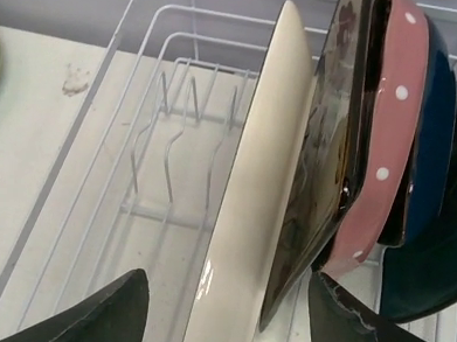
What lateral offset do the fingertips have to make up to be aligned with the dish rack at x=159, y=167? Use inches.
2.9 in left.
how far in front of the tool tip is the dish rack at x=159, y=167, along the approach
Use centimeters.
~22.4 cm.
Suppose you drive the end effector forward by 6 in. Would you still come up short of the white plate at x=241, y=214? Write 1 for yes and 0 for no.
0
